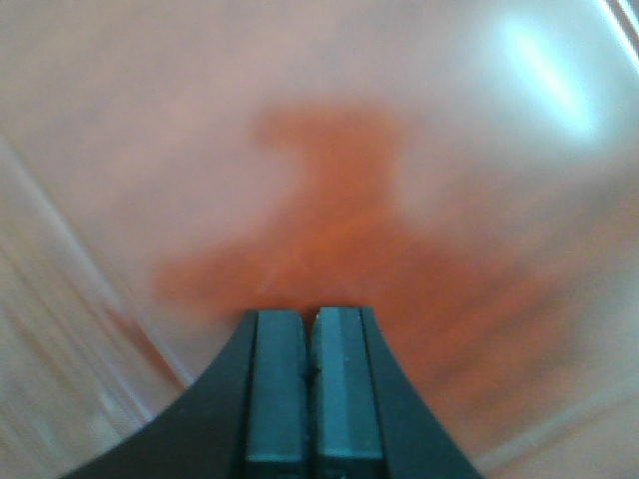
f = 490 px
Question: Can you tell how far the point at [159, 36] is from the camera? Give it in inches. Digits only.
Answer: 4.4

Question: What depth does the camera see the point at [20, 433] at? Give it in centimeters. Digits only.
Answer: 13.0

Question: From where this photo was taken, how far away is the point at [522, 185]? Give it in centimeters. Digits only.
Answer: 11.7

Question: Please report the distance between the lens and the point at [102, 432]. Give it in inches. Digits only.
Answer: 5.2

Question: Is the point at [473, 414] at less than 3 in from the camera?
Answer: No.

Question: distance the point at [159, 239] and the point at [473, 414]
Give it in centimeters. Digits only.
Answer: 9.2

